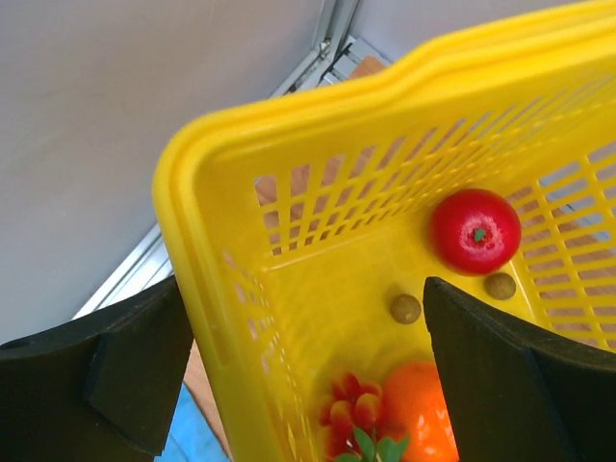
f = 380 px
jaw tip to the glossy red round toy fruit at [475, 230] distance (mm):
221
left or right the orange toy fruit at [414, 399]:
right
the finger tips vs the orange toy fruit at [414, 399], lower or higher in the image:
higher
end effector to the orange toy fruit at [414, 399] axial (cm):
1
